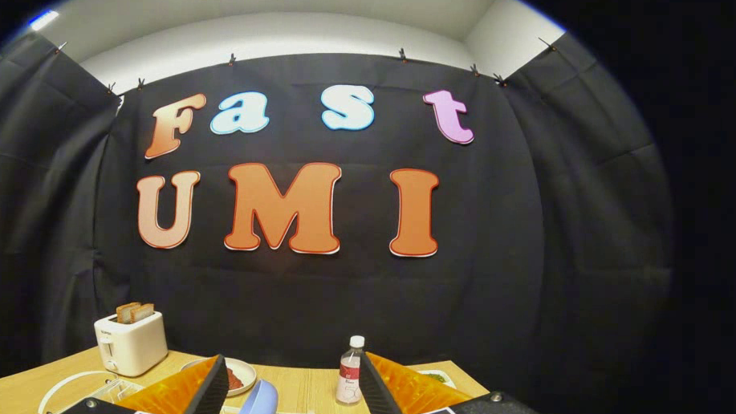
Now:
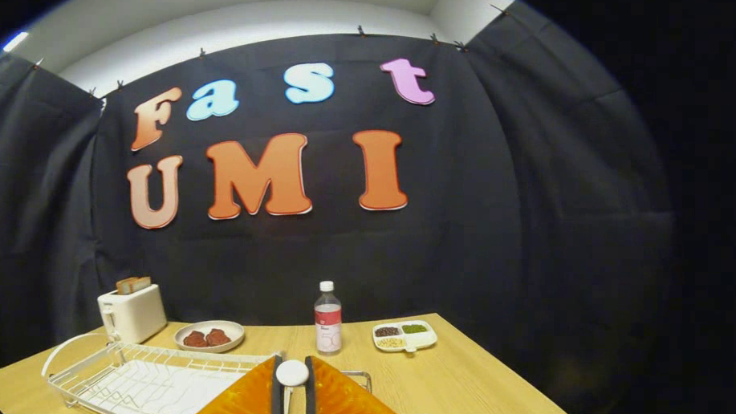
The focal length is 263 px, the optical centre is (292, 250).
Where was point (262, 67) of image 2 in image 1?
[296, 83]
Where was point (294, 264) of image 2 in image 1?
[313, 306]
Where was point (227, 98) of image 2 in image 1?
[256, 113]
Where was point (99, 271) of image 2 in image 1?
[96, 284]
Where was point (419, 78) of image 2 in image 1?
[460, 113]
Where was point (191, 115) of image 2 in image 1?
[215, 127]
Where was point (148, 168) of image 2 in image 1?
[161, 180]
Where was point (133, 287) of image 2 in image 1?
[135, 315]
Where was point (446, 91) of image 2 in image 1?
[485, 130]
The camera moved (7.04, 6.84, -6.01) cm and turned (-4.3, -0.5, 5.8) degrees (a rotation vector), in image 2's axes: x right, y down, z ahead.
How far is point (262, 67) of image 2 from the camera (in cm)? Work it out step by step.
Same point in image 1: (296, 83)
Lens distortion: too large to triangulate
Estimated depth: about 74.0 cm
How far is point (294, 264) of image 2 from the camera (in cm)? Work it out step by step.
Same point in image 1: (313, 306)
Lens distortion: too large to triangulate
Estimated depth: about 78.8 cm
